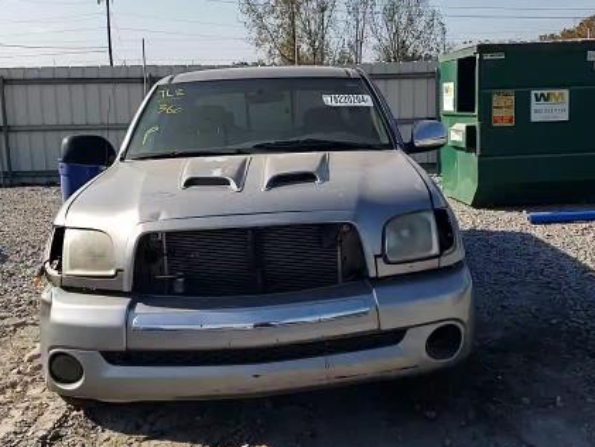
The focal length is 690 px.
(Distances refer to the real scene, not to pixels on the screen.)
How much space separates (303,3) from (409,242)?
25769mm

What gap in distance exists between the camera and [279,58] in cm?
2694

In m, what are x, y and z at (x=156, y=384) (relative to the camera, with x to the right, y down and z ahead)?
(-0.57, 0.65, 2.87)

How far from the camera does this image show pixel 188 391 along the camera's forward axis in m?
2.86

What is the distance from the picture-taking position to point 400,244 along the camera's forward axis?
3.05 m

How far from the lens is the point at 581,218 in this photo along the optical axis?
8.21 meters

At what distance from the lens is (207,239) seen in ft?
9.95

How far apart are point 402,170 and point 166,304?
140cm

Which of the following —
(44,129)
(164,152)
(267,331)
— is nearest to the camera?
(267,331)

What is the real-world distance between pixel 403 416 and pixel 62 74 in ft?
44.7

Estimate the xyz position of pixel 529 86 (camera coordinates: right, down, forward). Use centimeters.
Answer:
(314, -185, 911)

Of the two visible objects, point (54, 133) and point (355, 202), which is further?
point (54, 133)

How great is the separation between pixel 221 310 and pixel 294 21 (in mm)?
25609

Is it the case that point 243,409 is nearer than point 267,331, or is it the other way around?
point 267,331

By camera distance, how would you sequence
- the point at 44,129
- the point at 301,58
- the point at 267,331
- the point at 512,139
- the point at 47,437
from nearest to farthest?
the point at 267,331 < the point at 47,437 < the point at 512,139 < the point at 44,129 < the point at 301,58

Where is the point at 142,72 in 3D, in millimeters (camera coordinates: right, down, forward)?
(-3397, -3302, 15152)

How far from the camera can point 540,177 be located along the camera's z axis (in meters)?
9.26

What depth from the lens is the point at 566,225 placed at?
8.02 m

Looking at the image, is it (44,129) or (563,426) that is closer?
(563,426)

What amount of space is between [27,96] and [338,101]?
41.1 ft

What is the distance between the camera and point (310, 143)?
414 cm

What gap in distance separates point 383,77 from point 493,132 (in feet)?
19.5

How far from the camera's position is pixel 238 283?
306cm
